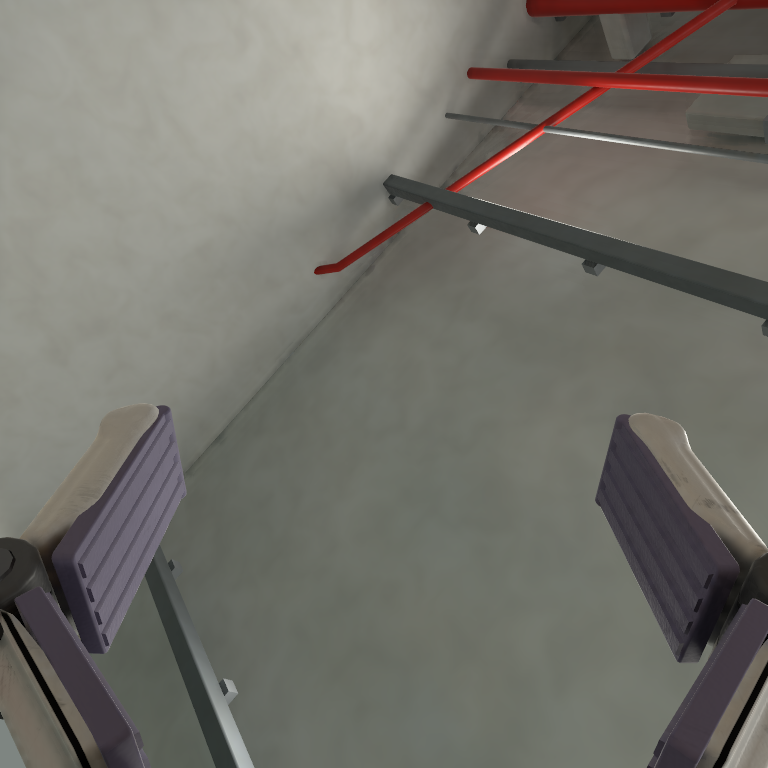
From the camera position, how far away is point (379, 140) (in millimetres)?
6333

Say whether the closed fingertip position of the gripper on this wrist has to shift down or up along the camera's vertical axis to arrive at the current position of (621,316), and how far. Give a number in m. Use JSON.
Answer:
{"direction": "up", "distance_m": 0.551}

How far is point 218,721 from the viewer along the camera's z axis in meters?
4.022

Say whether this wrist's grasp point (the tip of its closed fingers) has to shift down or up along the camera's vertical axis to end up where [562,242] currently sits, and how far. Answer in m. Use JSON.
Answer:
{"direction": "up", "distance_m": 1.128}

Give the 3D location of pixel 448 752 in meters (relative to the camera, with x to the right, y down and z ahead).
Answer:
(0.403, 2.303, 3.707)

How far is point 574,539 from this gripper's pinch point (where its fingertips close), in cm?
417.9

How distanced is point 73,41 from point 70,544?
225.51 inches

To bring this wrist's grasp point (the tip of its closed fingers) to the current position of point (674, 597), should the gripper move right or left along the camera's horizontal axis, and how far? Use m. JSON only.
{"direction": "right", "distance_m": 0.049}

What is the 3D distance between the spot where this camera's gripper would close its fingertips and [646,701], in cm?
389.3

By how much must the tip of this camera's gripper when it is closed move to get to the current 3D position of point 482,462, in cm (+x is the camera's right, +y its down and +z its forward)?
(77.7, 60.5, 455.3)

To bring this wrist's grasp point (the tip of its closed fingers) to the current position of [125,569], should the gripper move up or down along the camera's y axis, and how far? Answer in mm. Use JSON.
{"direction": "down", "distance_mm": 18}

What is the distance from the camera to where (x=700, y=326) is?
429.7 centimetres

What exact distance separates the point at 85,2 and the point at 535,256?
13.798 ft

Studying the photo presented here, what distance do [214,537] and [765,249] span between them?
17.641 ft

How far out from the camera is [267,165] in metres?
5.797

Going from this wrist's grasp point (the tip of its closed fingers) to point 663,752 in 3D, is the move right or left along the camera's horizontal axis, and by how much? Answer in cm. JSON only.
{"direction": "right", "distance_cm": 3.1}

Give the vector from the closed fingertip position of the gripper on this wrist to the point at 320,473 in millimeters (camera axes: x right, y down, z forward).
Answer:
(-600, 828, 5455)

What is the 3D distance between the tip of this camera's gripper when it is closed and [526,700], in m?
4.074

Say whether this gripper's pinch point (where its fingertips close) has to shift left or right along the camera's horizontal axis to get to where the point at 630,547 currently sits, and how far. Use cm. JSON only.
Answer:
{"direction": "right", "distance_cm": 4.8}

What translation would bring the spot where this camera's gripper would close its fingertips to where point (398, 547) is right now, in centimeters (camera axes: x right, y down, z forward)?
(11.3, 127.9, 455.9)
